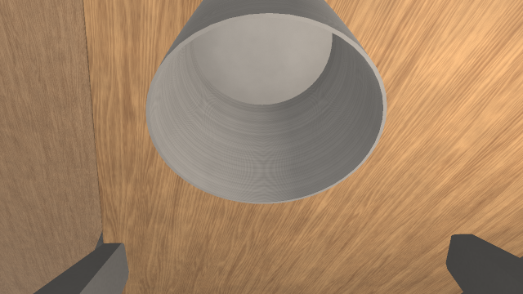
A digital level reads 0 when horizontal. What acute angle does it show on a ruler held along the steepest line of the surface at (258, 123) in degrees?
84
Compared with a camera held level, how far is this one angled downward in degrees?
47
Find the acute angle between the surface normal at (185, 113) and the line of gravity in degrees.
85
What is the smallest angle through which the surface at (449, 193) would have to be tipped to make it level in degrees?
0
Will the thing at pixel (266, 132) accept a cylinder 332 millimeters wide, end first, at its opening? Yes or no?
No
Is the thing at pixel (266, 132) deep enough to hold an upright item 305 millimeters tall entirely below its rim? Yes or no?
No
